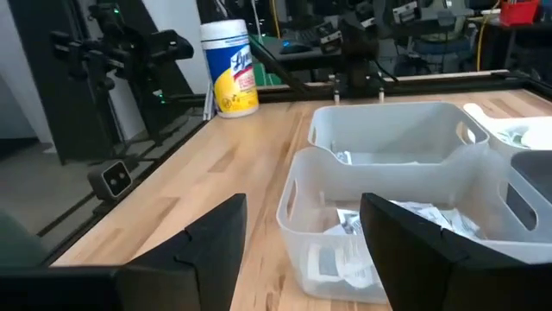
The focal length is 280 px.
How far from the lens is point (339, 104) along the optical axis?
67.9 centimetres

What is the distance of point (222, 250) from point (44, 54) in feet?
9.75

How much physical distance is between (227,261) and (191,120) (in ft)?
2.15

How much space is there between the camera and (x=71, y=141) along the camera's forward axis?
8.381 feet

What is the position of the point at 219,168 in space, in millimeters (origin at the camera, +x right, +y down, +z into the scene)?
(-101, 19, 464)

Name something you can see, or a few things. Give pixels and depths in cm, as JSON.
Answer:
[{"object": "big white round tub", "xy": [231, 69], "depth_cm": 61.9}]

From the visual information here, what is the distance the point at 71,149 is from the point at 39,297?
126.42 inches

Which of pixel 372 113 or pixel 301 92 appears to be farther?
pixel 301 92

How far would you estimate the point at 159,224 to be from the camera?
35.2 cm

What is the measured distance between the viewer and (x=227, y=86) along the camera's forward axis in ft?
2.09

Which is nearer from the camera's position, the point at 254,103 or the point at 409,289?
the point at 409,289

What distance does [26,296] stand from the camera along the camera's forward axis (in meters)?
0.04

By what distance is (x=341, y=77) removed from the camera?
702mm

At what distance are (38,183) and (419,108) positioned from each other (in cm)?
291.7

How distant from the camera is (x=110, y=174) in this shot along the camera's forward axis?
39.8cm

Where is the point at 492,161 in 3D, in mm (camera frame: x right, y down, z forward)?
(203, 5, 266)

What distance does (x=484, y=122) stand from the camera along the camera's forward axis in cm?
36.2

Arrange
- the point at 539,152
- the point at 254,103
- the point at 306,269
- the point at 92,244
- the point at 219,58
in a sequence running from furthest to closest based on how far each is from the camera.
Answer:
the point at 254,103 → the point at 219,58 → the point at 92,244 → the point at 539,152 → the point at 306,269
